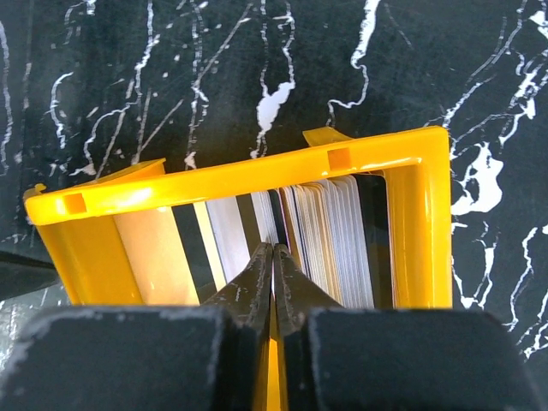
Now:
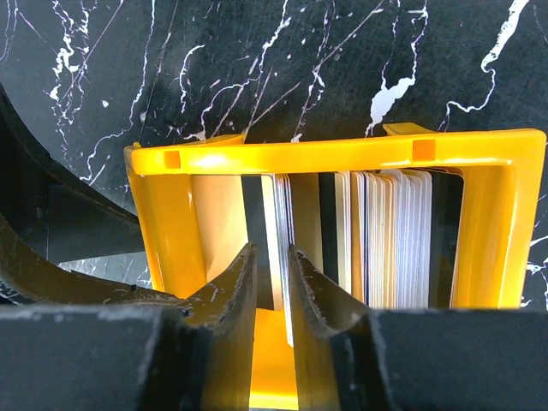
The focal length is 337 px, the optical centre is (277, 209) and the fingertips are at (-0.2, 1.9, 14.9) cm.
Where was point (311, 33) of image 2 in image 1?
[182, 49]
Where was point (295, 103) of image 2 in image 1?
[182, 121]
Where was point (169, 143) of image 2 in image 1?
[58, 183]
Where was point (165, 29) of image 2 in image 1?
[23, 60]
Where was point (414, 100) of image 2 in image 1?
[298, 103]
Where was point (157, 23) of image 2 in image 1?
[11, 54]
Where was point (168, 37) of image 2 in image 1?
[28, 68]
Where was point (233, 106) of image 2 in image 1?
[117, 133]
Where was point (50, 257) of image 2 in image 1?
out of view
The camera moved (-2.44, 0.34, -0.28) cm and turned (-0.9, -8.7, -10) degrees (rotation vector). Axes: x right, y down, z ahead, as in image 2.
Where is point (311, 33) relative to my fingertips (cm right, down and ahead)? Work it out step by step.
Match in image 1: (182, 49)
Lens distortion: small
Without the rotation = (182, 49) rotated by (0.9, 8.7, 10) degrees = (263, 37)
Shift in x = 263 - 311 = -48 px
Pixels from centre = 263 - 277 = -14 px
Depth = (focal length * move right - pixels from centre * move ahead) / shift = (337 * (-2.44) - (-14) * (-0.28)) / (-48) = (-822.28 - 3.92) / (-48) = -826.2 / (-48) = 17.2 cm
Right of the camera = (x - centre x) * depth / focal length = (311 - 277) * 17.2 / 337 = 1.7 cm
Down from the camera = (y - centre y) * depth / focal length = (33 - 209) * 17.2 / 337 = -9.0 cm
Offset = (right, down, depth) - fingertips = (1.7, -9.0, 17.2) - (-0.2, 1.9, 14.9) = (1.9, -10.9, 2.3) cm
Would closing now pinch that exact spot? no
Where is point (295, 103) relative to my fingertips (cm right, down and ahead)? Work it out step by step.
Match in image 1: (182, 121)
Lens distortion: small
Without the rotation = (182, 121) rotated by (0.9, 8.7, 10) degrees = (251, 107)
Shift in x = 251 - 295 = -44 px
Pixels from centre = 251 - 277 = -26 px
Depth = (focal length * move right - pixels from centre * move ahead) / shift = (337 * (-2.44) - (-26) * (-0.28)) / (-44) = (-822.28 - 7.28) / (-44) = -829.56 / (-44) = 18.9 cm
Right of the camera = (x - centre x) * depth / focal length = (295 - 277) * 18.9 / 337 = 1.0 cm
Down from the camera = (y - centre y) * depth / focal length = (103 - 209) * 18.9 / 337 = -5.9 cm
Offset = (right, down, depth) - fingertips = (1.0, -5.9, 18.9) - (-0.2, 1.9, 14.9) = (1.2, -7.8, 4.0) cm
Would closing now pinch that exact spot? no
